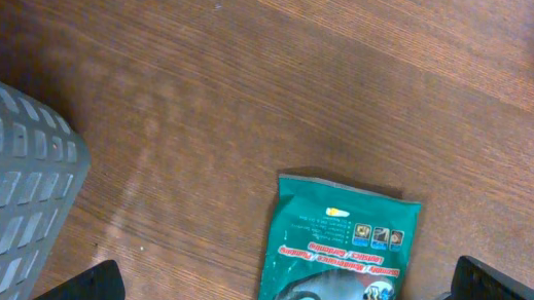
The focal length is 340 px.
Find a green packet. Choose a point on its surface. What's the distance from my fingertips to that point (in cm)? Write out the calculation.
Where the fingertips would meet: at (286, 277), depth ≈ 9.5 cm
Green packet: at (343, 227), depth ≈ 31.3 cm
Ahead = object depth - fingertip depth = 31.3 - 9.5 = 21.8 cm
Right of the fingertips ≈ 5.0 cm
Down from the fingertips ≈ 3.0 cm
Straight-line distance = sqrt(ahead^2 + right^2 + down^2) = sqrt(21.8^2 + 5.0^2 + 3.0^2) = 22.6 cm
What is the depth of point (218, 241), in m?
0.329
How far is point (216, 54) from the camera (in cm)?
34.6
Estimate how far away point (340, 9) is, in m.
0.357
